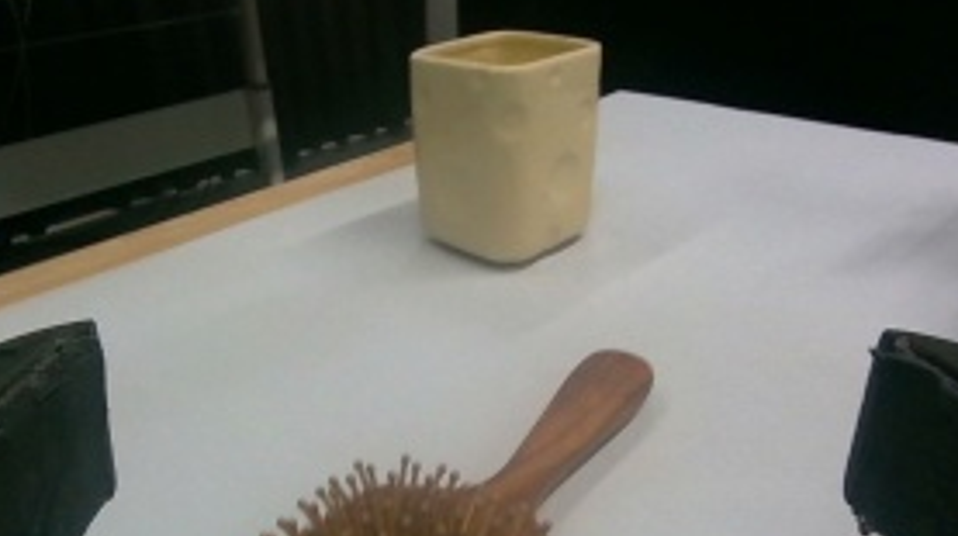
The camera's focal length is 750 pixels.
If the photo is trimmed a little at a time from the top, which of the wooden handle seen at 600,399 or the cup seen at 506,84 gets cut off first?
(a) the wooden handle
(b) the cup
b
If y grows downward from the top of the photo, does the cup seen at 506,84 have a bigger y than the wooden handle seen at 600,399?
(a) no
(b) yes
a
